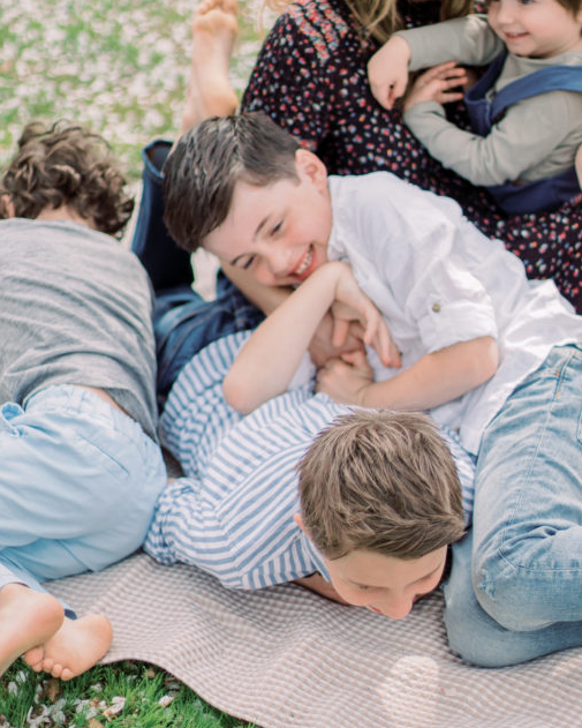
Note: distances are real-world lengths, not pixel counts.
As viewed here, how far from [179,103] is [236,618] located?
4509 millimetres

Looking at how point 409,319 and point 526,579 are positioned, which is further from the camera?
point 409,319

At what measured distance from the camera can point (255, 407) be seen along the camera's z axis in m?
3.67

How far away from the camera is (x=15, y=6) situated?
8604 millimetres

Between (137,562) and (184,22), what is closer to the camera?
(137,562)

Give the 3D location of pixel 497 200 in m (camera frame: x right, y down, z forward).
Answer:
(0.72, -0.57, 3.97)

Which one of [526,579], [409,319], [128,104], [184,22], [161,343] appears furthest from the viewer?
[184,22]

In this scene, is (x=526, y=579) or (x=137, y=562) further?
(x=137, y=562)

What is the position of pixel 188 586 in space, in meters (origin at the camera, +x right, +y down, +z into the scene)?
(-0.31, 0.66, 3.48)

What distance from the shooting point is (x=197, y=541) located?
3.38 metres

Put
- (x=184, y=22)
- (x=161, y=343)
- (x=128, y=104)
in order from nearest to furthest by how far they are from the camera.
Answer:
(x=161, y=343)
(x=128, y=104)
(x=184, y=22)

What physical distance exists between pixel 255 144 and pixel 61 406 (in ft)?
3.39

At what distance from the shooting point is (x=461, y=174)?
3916 mm

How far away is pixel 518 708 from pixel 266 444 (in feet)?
3.42

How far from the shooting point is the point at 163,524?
3.54 m

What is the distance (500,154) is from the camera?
3.79 meters

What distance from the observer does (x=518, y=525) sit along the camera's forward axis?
9.72 ft

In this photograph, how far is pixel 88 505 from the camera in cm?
337

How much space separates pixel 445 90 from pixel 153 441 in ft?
5.28

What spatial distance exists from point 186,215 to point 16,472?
96 cm

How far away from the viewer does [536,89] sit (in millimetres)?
3777

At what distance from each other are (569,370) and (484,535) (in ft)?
2.01

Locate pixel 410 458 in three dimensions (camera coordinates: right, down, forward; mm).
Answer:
(293, 230, 2813)
